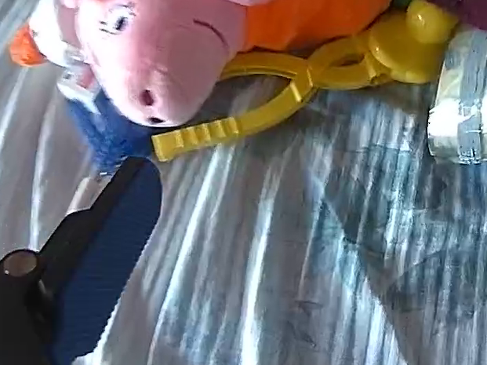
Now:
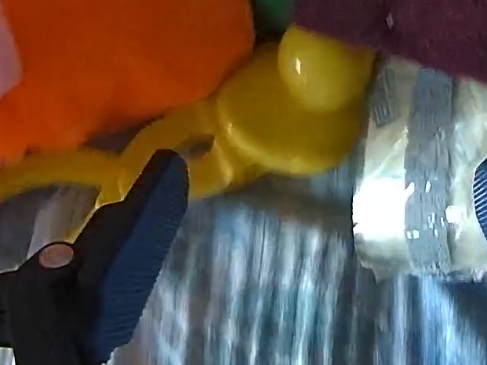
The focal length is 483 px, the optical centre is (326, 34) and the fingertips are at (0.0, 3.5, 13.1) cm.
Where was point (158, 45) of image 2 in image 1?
out of view
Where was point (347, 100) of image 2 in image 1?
[440, 40]
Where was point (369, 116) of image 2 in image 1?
[444, 62]
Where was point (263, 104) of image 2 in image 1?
[394, 38]
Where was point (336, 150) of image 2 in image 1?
[431, 70]
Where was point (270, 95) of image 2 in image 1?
[399, 33]
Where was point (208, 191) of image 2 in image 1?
[355, 86]
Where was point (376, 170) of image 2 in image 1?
[443, 93]
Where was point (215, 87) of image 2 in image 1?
[366, 26]
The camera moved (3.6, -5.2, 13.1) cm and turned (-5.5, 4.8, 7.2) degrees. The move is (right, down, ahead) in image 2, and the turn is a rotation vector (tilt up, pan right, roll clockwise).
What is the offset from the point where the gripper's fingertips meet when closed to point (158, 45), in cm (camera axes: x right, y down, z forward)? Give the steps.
Same point in image 1: out of view, so can't triangulate
Depth ≈ 14.1 cm
Right of the camera ≈ -5.1 cm
Down from the camera ≈ 0.4 cm
From the fingertips = (right, down, depth) − fingertips = (-5.1, 0.4, 14.1) − (0.0, 3.5, 13.1) = (-5.1, -3.1, 1.0) cm
Between the fingers? no
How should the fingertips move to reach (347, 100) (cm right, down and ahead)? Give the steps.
Same point in image 1: (440, 40)
Lens distortion: small
With the camera's turn undone = (440, 40) rotated by (5.5, -4.8, -7.2) degrees = (395, -18)
Disparity in y = -18 − 100 = -118 px
Pixels from centre = -18 − 34 = -52 px
Depth = (focal length × move down − pixels from centre × move ahead) / disparity = (483 × (-5.2) − (-52) × 13.1) / (-118) = (-2511.6 − (-681.2)) / (-118) = -1830.4 / (-118) = 15.5 cm
Right of the camera = (x − centre x) × depth / focal length = (347 − 326) × 15.5 / 483 = 0.7 cm
Down from the camera = (y − centre y) × depth / focal length = (100 − 34) × 15.5 / 483 = 2.1 cm
From the fingertips = (right, down, depth) − fingertips = (0.7, 2.1, 15.5) − (0.0, 3.5, 13.1) = (0.7, -1.4, 2.4) cm
Between the fingers? no
